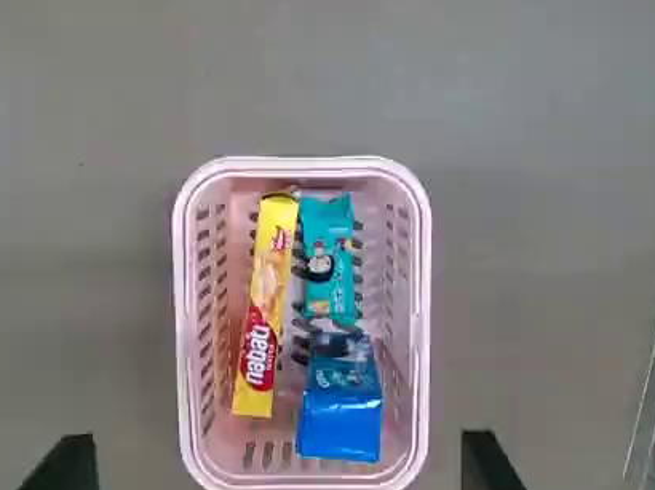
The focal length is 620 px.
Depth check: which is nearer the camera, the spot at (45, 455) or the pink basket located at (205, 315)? the pink basket located at (205, 315)
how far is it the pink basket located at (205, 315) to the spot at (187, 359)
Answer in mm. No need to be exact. about 50 mm
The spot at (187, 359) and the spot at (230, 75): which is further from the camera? the spot at (230, 75)
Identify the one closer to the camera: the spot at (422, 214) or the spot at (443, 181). the spot at (422, 214)
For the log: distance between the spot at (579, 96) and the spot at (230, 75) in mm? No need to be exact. about 348 mm
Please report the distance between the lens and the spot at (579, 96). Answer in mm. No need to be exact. about 613 mm
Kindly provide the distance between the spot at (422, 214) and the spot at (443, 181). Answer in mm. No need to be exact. about 162 mm
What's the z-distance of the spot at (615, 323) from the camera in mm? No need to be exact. about 646 mm
